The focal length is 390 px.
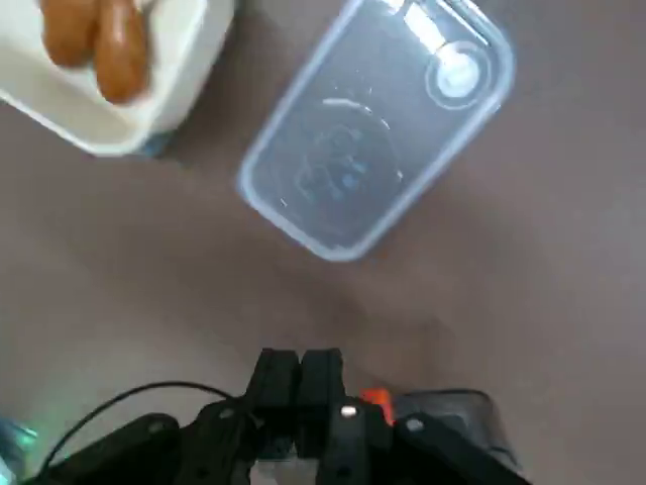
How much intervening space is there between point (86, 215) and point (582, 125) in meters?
0.378

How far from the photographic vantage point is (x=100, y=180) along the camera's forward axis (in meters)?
0.309

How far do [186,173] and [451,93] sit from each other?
19.9cm

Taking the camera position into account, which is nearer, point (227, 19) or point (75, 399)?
point (227, 19)

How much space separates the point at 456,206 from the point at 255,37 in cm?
17.9

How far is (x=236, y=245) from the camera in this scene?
31.7 cm

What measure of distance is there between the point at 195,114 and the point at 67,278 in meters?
0.202

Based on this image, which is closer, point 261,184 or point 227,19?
point 227,19

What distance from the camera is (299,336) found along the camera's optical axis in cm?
34.6

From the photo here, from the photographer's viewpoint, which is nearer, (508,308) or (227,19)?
(227,19)

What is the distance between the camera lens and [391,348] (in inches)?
13.34

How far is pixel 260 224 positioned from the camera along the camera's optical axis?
0.307 meters

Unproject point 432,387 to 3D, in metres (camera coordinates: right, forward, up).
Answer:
(0.096, 0.350, -0.127)

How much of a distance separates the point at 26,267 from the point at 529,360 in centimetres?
45.2

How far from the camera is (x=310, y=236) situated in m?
0.304

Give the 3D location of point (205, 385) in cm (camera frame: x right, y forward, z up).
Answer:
(-11.9, 38.3, -13.7)

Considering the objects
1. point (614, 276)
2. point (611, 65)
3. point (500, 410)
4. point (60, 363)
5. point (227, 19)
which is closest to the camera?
point (227, 19)

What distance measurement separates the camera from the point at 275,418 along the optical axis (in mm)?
112

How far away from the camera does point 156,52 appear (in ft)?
0.723

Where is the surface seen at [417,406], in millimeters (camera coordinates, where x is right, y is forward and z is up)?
(85, 360, -148)

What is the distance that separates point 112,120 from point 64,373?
0.308 meters

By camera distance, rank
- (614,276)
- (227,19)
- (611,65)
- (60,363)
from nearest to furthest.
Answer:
(227,19) < (611,65) < (614,276) < (60,363)

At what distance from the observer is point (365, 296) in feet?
1.055
